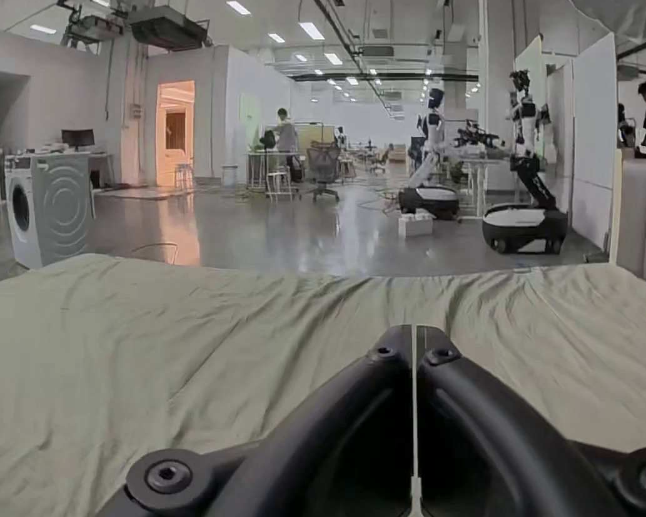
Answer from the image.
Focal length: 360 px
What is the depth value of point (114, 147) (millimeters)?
6741 mm, roughly.
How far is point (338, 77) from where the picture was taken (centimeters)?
Roughly 708.2 cm.
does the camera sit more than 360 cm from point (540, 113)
No.
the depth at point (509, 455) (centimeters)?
5.7 cm.
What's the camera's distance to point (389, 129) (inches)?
Around 263.0 in.
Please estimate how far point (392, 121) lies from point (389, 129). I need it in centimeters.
17.8 cm or so.
